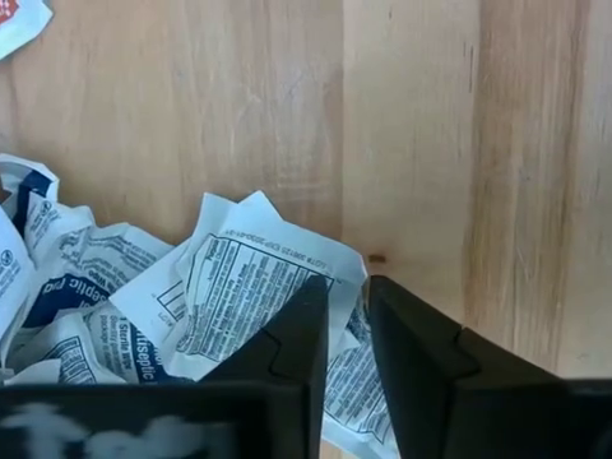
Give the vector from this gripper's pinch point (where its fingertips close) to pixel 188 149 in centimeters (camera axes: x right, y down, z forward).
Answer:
(-4.5, -3.9, 0.1)

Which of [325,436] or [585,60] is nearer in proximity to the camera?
[585,60]

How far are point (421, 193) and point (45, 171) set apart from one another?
3.91 inches

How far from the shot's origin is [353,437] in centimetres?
12.0

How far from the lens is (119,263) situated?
111 mm

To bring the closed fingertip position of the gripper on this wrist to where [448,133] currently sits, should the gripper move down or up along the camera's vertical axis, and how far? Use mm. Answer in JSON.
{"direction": "up", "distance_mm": 41}

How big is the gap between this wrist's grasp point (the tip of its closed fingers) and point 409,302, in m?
0.024

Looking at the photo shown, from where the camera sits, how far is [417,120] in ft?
0.330

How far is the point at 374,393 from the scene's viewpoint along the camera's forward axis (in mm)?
114

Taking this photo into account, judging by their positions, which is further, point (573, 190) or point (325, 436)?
point (325, 436)

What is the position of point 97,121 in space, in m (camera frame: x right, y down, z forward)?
(-0.056, -0.029, 0.112)

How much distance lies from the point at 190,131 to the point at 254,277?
42 mm

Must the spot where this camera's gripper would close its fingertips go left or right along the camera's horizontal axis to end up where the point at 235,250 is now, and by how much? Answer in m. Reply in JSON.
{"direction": "left", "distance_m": 0.032}

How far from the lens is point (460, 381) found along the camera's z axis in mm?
57

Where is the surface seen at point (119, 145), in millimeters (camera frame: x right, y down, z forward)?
(-50, -23, 113)

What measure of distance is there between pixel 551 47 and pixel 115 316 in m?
0.127

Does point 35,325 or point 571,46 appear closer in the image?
point 571,46

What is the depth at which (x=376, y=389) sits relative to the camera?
114 mm

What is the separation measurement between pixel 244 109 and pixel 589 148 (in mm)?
85

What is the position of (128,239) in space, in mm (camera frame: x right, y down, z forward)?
(-47, 3, 112)

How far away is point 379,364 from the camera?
0.095 m

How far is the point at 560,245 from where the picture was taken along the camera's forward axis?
10.2 cm

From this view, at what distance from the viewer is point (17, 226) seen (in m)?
0.108

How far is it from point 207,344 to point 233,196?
0.127 ft
